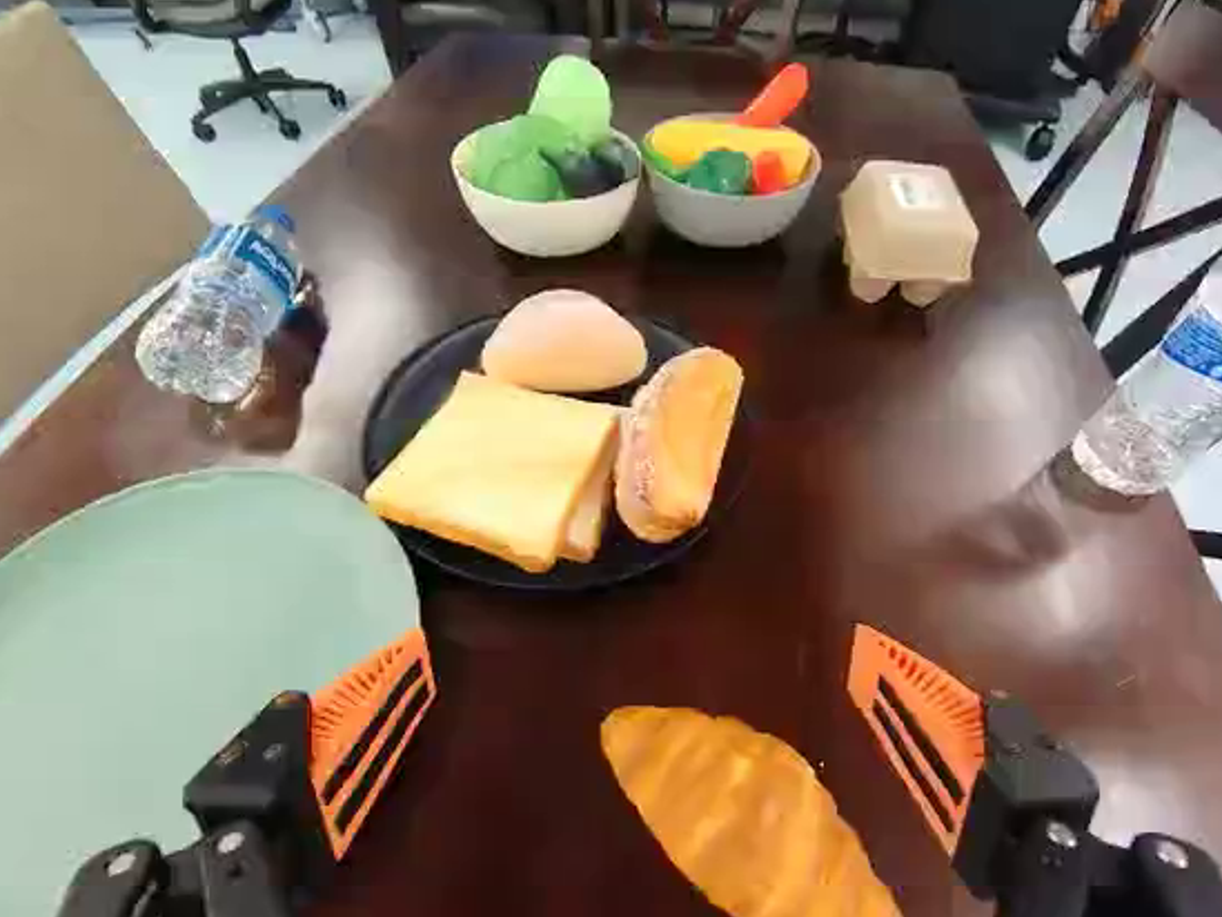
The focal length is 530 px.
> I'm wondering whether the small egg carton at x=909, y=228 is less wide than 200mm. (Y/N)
Y
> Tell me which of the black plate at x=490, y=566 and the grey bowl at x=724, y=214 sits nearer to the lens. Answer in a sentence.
Of the black plate at x=490, y=566 and the grey bowl at x=724, y=214, nearest the camera position is the black plate.
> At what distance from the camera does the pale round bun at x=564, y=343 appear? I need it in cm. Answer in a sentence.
The camera is separated from the pale round bun at x=564, y=343 by 35.4cm.
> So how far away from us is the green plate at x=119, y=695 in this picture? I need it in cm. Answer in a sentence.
From where the picture was taken, the green plate at x=119, y=695 is about 25.9cm away.
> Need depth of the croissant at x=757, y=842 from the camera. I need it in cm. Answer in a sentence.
Relative to the camera, the croissant at x=757, y=842 sits at a depth of 20.1cm.
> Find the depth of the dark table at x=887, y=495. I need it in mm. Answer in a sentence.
The z-distance from the camera to the dark table at x=887, y=495 is 352mm.
